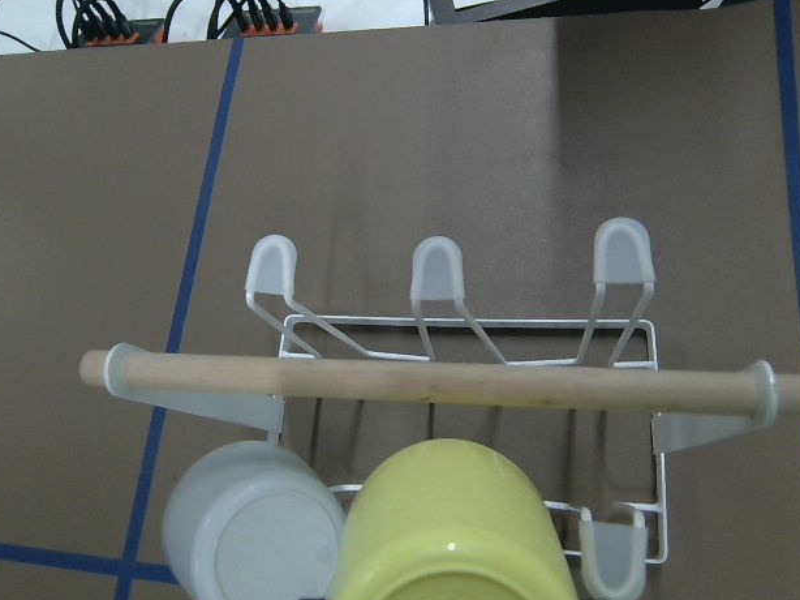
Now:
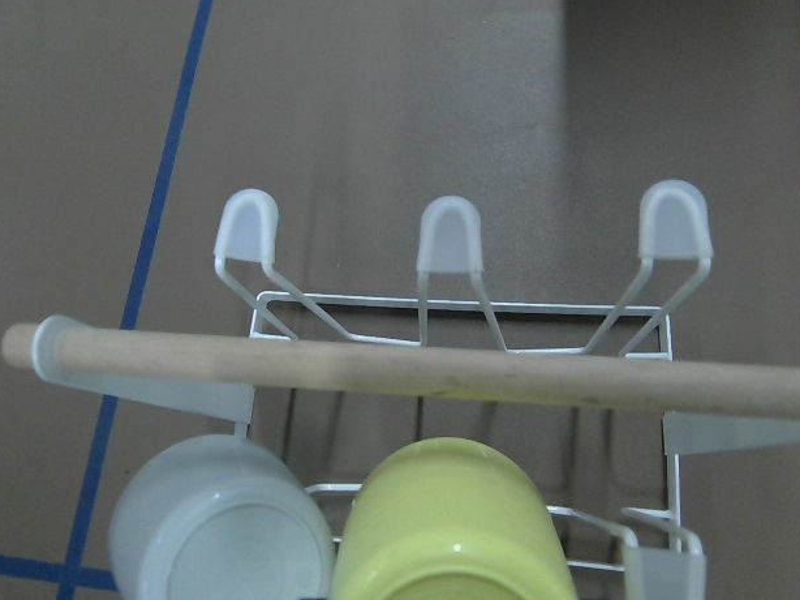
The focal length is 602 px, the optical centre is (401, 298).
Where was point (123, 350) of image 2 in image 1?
[175, 370]
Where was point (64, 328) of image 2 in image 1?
[127, 353]
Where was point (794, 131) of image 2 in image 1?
[770, 153]
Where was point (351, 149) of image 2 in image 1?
[365, 184]
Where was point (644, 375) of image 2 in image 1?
[589, 380]
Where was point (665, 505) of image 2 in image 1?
[654, 499]
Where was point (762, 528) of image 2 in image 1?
[744, 519]
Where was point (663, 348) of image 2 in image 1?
[650, 357]
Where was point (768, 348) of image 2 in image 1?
[747, 355]
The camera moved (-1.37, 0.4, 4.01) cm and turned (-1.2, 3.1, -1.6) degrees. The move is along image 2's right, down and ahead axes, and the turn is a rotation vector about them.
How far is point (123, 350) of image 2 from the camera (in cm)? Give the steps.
Same point in image 1: (175, 370)
Lens distortion: small
With the camera's turn undone = (175, 370) rotated by (1.2, -3.1, 1.6) degrees = (136, 352)
Shift in x = 136 − 123 = 13 px
Pixels from centre = 136 − 401 = -265 px
Depth = (focal length × move right − pixels from centre × move ahead) / shift = (602 × (-1.37) − (-265) × 4.01) / 13 = (-824.74 − (-1062.65)) / 13 = 237.91 / 13 = 18.3 cm
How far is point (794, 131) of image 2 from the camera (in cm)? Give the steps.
Same point in image 1: (770, 153)
Lens distortion: small
With the camera's turn undone = (770, 153) rotated by (1.2, -3.1, 1.6) degrees = (732, 154)
Shift in x = 732 − 794 = -62 px
Pixels from centre = 732 − 401 = 331 px
Depth = (focal length × move right − pixels from centre × move ahead) / shift = (602 × (-1.37) − 331 × 4.01) / (-62) = (-824.74 − 1327.31) / (-62) = -2152.05 / (-62) = 34.7 cm
